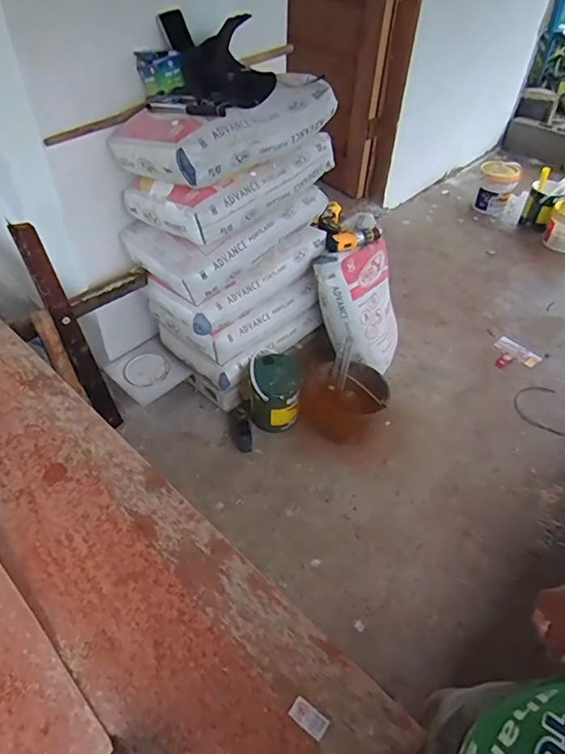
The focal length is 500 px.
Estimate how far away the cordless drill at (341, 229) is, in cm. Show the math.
Edge pixels: (311, 224), (378, 224)
Actual span ≈ 22.9 cm
Apparent span = 378 − 311 = 67 px
Depth = focal length × actual span ÷ apparent span = 500 × 22.9 ÷ 67 = 170.9 cm
